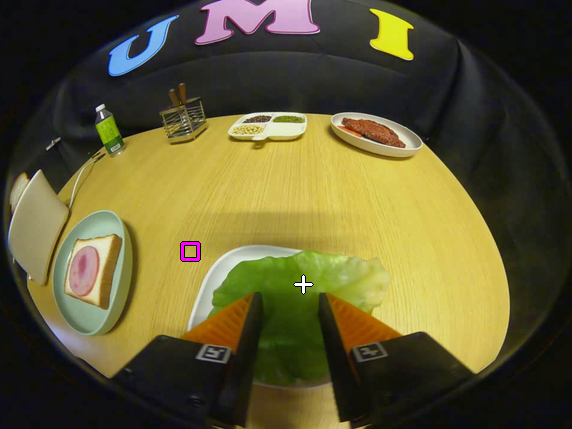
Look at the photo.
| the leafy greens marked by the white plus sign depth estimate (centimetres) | 14.4 |
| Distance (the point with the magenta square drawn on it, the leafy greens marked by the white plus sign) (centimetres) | 13.1 |
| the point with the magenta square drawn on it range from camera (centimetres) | 19.5 |
